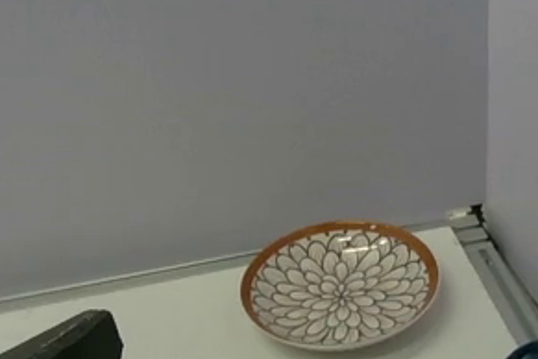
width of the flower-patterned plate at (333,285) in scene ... 19.9 centimetres.
